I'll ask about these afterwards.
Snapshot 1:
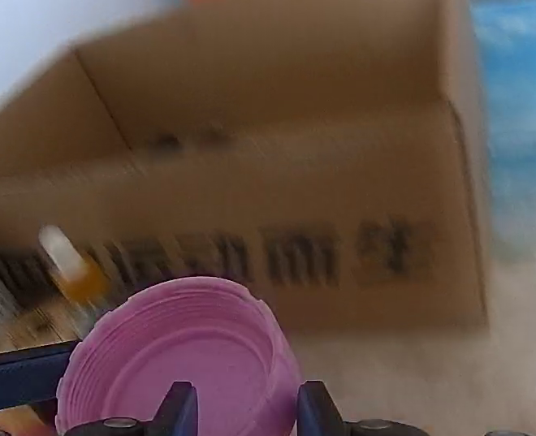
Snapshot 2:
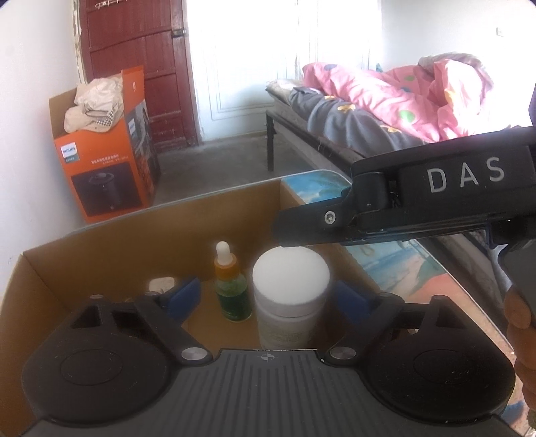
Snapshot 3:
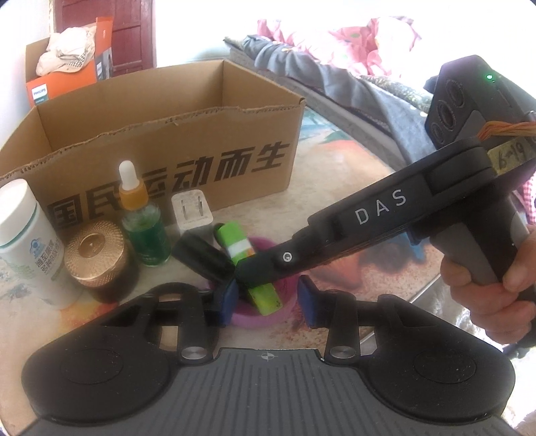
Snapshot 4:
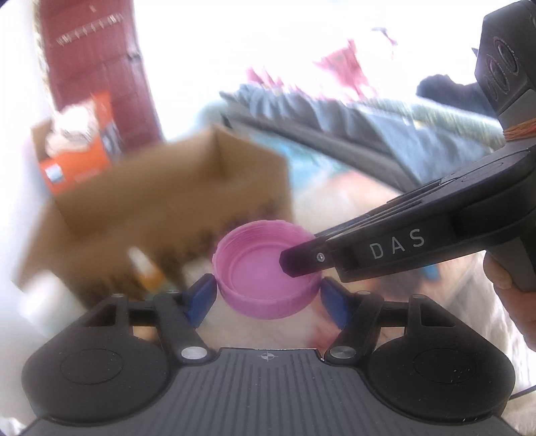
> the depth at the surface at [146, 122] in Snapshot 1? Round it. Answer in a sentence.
The surface at [146, 122] in Snapshot 1 sits about 48 centimetres away.
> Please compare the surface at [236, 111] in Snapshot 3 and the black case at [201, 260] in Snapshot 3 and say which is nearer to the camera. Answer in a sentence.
That's the black case at [201, 260] in Snapshot 3.
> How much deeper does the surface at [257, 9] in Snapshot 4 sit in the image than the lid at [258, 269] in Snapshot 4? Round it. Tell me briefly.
About 140 centimetres.
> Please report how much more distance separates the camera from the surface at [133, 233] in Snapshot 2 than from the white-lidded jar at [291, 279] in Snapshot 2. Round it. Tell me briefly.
Just about 6 centimetres.
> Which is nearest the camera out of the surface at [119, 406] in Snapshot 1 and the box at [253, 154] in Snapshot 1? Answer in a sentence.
The nearer one is the surface at [119, 406] in Snapshot 1.
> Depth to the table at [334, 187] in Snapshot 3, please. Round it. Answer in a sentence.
It's roughly 30 centimetres from the lens.
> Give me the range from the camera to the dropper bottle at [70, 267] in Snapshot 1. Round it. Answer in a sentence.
I'd say 25 centimetres.
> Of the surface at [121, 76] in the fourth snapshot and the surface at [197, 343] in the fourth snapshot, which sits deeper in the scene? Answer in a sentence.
The surface at [121, 76] in the fourth snapshot sits farther back.
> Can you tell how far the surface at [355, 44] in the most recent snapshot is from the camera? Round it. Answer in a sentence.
The surface at [355, 44] in the most recent snapshot sits about 63 centimetres away.
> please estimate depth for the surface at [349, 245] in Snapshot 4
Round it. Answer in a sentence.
It's 10 centimetres away.
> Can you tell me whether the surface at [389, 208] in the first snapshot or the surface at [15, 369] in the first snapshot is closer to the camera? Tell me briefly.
The surface at [15, 369] in the first snapshot.
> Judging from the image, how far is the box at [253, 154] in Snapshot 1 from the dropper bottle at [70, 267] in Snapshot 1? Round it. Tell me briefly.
Somewhere around 9 centimetres.
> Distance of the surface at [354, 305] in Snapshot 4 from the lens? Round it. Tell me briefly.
10 centimetres.
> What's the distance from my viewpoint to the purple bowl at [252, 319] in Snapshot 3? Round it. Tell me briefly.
About 15 centimetres from the camera.
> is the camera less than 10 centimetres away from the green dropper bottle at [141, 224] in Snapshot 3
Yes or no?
no
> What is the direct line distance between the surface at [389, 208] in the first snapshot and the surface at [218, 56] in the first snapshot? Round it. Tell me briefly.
Roughly 25 centimetres.
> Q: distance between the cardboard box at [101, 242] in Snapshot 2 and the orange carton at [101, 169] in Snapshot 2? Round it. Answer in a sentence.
The distance is about 103 centimetres.
